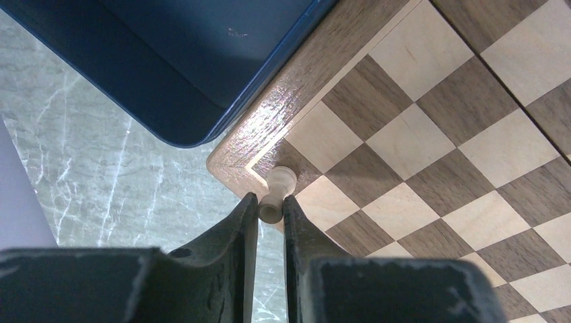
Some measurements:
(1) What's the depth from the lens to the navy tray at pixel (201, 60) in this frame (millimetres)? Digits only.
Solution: 170
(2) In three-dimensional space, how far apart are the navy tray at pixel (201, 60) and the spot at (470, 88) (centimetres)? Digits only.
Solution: 13.9
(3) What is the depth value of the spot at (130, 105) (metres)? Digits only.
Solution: 0.133
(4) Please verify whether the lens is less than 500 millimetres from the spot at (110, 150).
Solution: yes
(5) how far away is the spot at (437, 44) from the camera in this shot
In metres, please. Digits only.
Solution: 0.117
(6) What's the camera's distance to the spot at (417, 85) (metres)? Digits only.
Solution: 0.127
